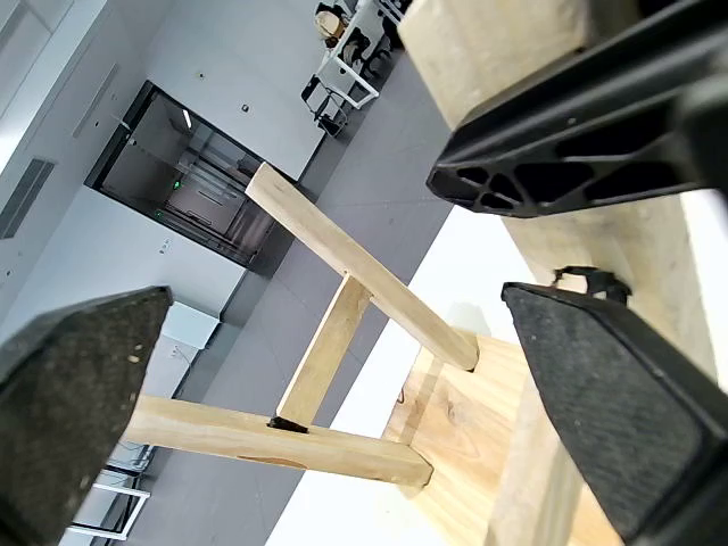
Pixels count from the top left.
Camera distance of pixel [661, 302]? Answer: The camera is 0.105 metres from pixel [661, 302].
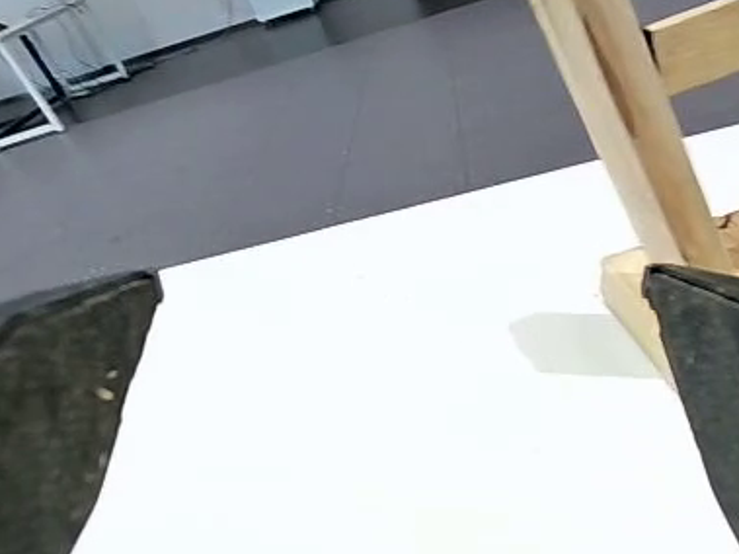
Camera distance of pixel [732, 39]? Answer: The camera is 0.206 metres from pixel [732, 39].
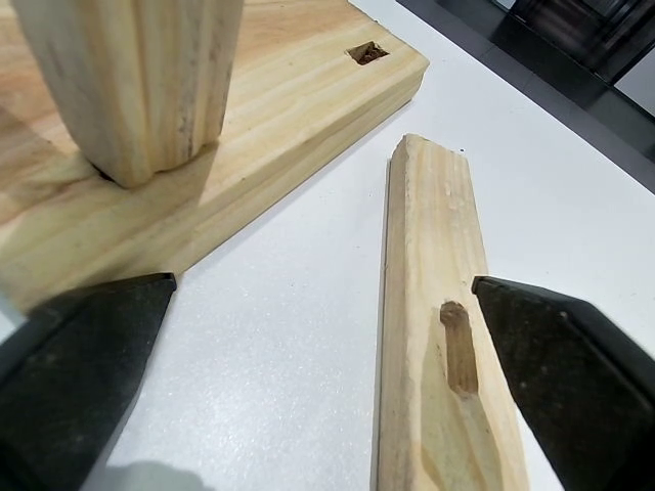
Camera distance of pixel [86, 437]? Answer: The camera is 0.061 metres from pixel [86, 437].
